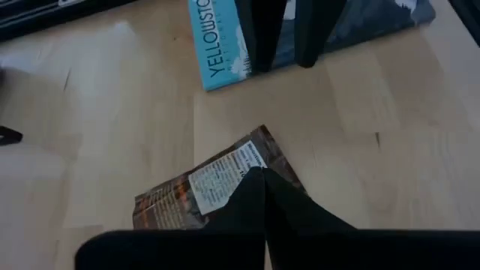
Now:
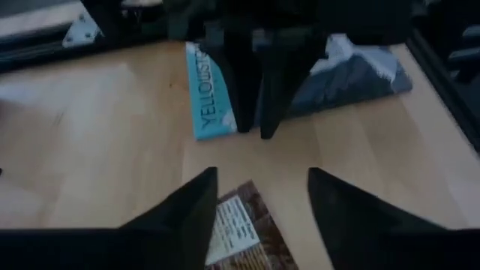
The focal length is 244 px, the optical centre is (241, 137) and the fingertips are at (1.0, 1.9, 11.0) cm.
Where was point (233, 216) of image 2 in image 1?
[247, 160]
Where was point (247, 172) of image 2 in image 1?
[259, 118]
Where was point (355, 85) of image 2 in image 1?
[371, 19]
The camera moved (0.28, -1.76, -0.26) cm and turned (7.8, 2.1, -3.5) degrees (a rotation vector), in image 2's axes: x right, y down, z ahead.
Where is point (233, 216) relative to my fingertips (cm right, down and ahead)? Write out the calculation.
Same point in image 1: (247, 160)
Lens distortion: small
Corrected for the turn = (247, 160) rotated by (-7.8, -2.1, 3.5) degrees = (236, 194)
Shift in y = 194 − 216 = -22 px
Pixels from centre = 194 − 137 = 57 px
Depth = (focal length × move down − pixels from centre × move ahead) / shift = (244 × (-1.76) − 57 × (-0.26)) / (-22) = (-429.44 − (-14.82)) / (-22) = -414.62 / (-22) = 18.8 cm
Right of the camera = (x − centre x) × depth / focal length = (233 − 241) × 18.8 / 244 = -0.6 cm
Down from the camera = (y − centre y) × depth / focal length = (216 − 137) × 18.8 / 244 = 6.1 cm
Offset = (right, down, depth) − fingertips = (-0.6, 6.1, 18.8) − (1.0, 1.9, 11.0) = (-1.6, 4.2, 7.8) cm
Is that point where the fingertips would close? no
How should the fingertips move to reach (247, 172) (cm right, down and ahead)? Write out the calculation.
Same point in image 1: (259, 118)
Lens distortion: small
Corrected for the turn = (259, 118) rotated by (-7.8, -2.1, 3.5) degrees = (250, 152)
Shift in y = 152 − 172 = -20 px
Pixels from centre = 152 − 137 = 15 px
Depth = (focal length × move down − pixels from centre × move ahead) / shift = (244 × (-1.76) − 15 × (-0.26)) / (-20) = (-429.44 − (-3.9)) / (-20) = -425.54 / (-20) = 21.3 cm
Right of the camera = (x − centre x) × depth / focal length = (247 − 241) × 21.3 / 244 = 0.5 cm
Down from the camera = (y − centre y) × depth / focal length = (172 − 137) × 21.3 / 244 = 3.1 cm
Offset = (right, down, depth) − fingertips = (0.5, 3.1, 21.3) − (1.0, 1.9, 11.0) = (-0.5, 1.2, 10.3) cm
Is that point where the fingertips would close? no
